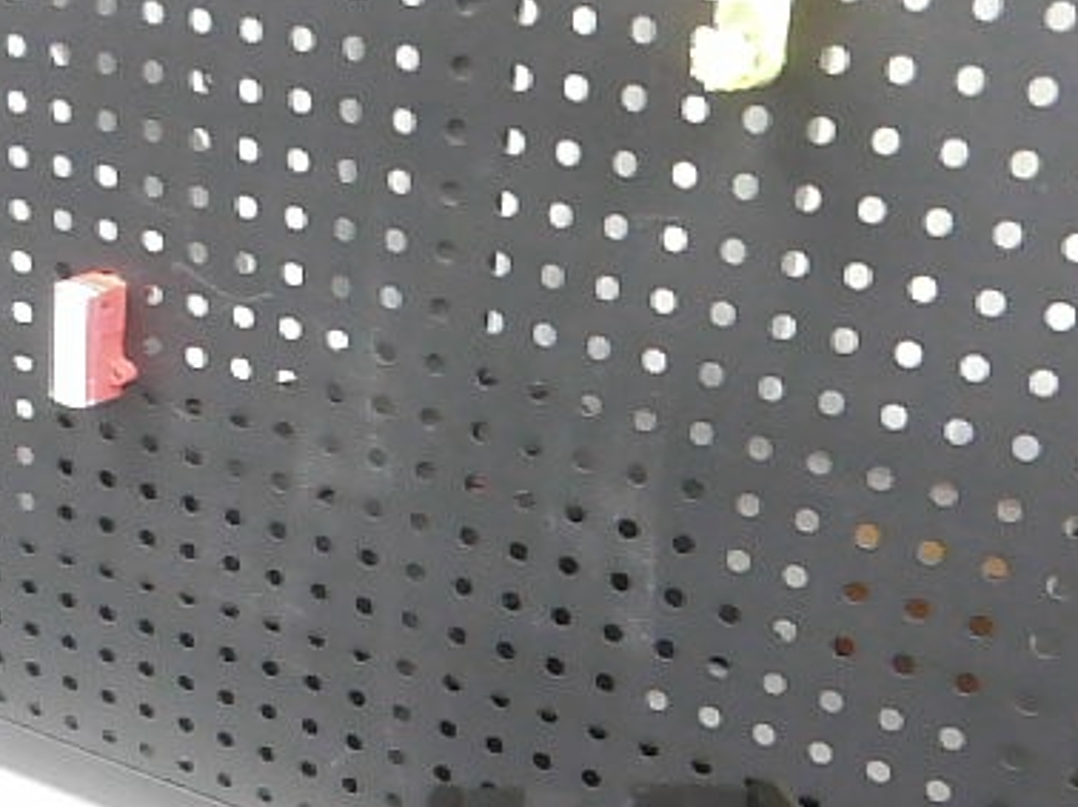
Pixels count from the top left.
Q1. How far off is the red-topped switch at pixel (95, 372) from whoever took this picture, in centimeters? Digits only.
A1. 41.8

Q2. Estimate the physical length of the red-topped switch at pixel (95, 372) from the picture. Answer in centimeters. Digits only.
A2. 3.8

